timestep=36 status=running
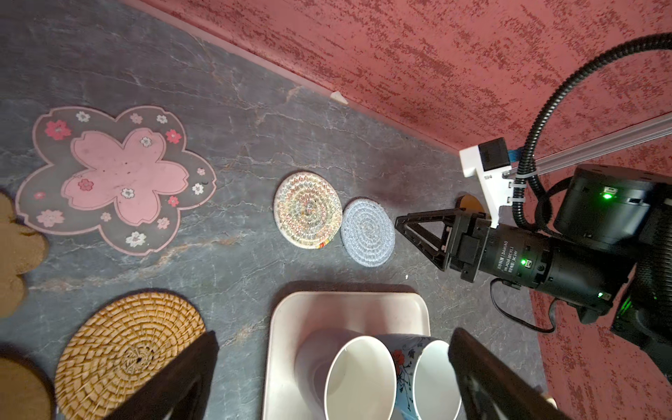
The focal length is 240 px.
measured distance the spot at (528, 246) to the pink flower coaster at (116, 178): 42 centimetres
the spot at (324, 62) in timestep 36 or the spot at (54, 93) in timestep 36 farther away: the spot at (324, 62) in timestep 36
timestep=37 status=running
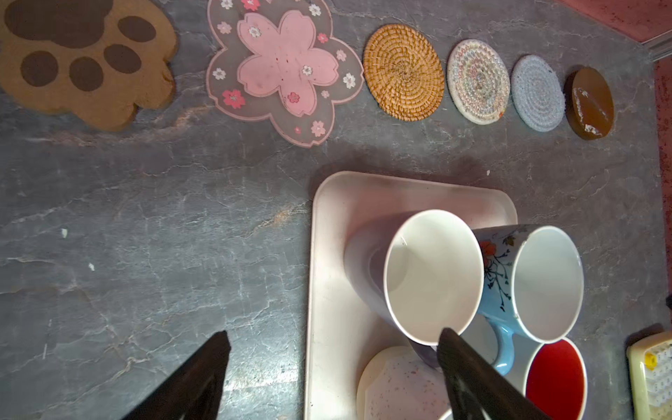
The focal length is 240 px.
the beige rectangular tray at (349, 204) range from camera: 24 centimetres
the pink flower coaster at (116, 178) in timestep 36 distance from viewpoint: 24 centimetres
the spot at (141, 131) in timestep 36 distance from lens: 26 centimetres
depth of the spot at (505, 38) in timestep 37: 34 centimetres
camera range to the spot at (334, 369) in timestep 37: 23 centimetres
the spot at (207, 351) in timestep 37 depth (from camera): 8 centimetres
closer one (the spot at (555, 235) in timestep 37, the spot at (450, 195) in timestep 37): the spot at (555, 235) in timestep 37
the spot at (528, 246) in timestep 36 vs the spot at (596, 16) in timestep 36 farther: the spot at (596, 16) in timestep 36
